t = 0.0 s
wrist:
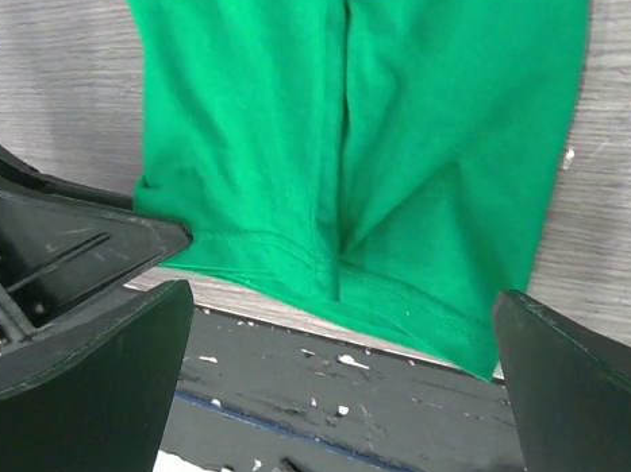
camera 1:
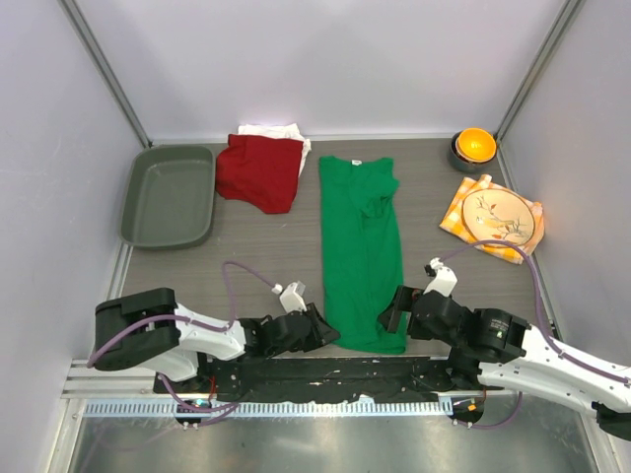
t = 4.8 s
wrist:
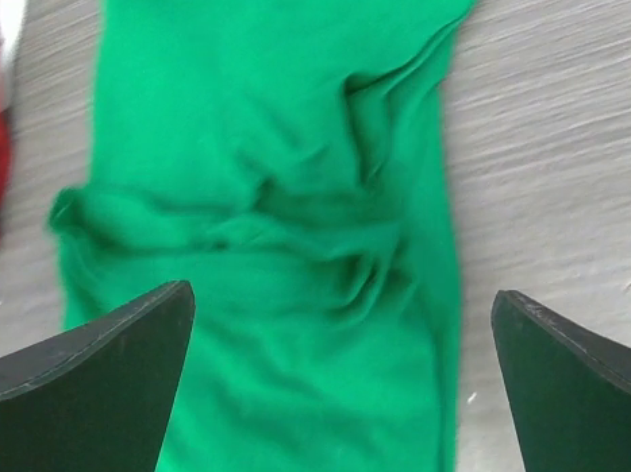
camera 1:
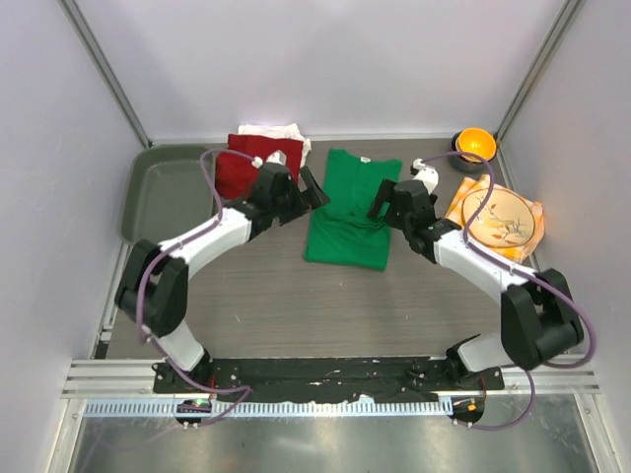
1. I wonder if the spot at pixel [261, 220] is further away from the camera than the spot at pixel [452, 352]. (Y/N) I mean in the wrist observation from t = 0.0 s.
Y
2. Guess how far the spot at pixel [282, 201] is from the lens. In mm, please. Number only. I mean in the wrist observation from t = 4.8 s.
274
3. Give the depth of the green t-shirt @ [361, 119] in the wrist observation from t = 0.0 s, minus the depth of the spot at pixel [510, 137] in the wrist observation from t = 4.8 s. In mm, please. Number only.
-37
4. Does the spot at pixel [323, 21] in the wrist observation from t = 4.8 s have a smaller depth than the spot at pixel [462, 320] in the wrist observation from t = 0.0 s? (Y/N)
N
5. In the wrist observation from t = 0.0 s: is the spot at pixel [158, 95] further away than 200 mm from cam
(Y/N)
Y
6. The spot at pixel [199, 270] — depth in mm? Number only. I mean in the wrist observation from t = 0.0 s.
283
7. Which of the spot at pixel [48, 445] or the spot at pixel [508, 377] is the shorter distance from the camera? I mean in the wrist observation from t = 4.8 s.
spot at pixel [48, 445]
